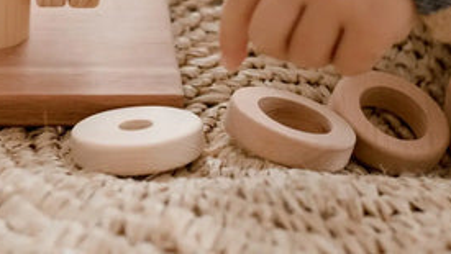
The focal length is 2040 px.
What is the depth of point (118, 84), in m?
0.990
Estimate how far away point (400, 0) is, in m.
0.930
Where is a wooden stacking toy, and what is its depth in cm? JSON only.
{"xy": [46, 18], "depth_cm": 103.8}
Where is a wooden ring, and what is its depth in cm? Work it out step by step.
Location: (289, 130)
Edge pixels: (228, 108), (351, 149)
Span in the image = sqrt((351 - 228)^2 + (149 - 108)^2) = 130 px
Real span: about 6.0 cm
Depth = focal length * real span / span in the image = 2040 * 6.0 / 130 = 94.2 cm
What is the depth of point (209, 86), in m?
1.010
